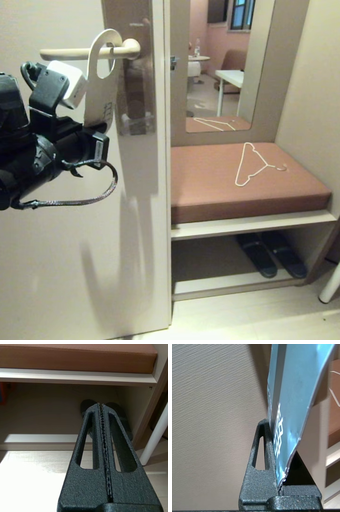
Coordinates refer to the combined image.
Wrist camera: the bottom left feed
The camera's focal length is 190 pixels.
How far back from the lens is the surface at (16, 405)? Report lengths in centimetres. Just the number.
108.0
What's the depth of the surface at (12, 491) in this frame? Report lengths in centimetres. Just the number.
82.1
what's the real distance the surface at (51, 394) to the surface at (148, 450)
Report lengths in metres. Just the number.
0.638
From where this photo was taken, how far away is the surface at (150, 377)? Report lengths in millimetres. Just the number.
736
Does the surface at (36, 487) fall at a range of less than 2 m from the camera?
Yep
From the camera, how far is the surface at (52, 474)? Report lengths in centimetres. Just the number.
89.0
